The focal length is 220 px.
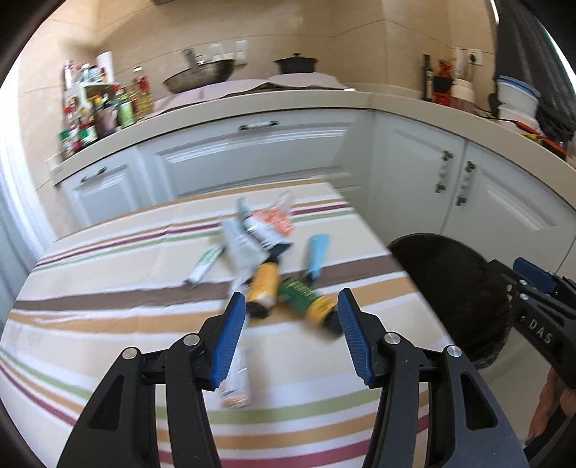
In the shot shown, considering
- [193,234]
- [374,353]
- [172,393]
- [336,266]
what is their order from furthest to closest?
1. [193,234]
2. [336,266]
3. [374,353]
4. [172,393]

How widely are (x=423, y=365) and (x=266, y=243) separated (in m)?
0.204

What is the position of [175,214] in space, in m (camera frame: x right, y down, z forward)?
(-0.210, -0.051, 0.361)

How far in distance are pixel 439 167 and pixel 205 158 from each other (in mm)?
690

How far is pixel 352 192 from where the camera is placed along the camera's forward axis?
0.864m

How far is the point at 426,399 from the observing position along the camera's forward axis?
0.114 m

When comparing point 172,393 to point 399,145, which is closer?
point 172,393

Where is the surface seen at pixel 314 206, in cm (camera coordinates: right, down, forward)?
(3.6, -5.5, 34.3)

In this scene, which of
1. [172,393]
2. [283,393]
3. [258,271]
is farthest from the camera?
[258,271]

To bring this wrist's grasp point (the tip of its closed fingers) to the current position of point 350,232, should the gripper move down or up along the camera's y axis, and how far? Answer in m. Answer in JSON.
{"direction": "up", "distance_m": 0.048}

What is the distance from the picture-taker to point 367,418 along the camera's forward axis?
0.374 feet

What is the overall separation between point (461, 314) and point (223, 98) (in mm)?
843

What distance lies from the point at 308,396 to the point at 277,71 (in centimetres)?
130.4

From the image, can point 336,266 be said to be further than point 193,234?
No

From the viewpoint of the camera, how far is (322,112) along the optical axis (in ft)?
2.069

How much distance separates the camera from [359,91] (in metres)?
0.595

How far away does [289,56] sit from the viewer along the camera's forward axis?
34.72 inches

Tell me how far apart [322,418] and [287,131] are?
2.351 feet

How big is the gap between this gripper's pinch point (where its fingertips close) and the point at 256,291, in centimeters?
6.9

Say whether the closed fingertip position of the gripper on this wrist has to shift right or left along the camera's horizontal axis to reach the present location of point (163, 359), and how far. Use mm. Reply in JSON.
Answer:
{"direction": "left", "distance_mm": 50}

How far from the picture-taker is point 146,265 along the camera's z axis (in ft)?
0.836

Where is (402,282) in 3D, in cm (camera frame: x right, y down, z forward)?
(11.9, 4.3, 21.2)

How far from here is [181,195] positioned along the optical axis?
679 millimetres

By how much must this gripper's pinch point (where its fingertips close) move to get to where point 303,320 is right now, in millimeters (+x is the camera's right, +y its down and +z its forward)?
(11, 36, 58)

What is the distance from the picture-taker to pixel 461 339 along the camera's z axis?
318mm

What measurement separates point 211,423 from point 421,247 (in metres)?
0.434
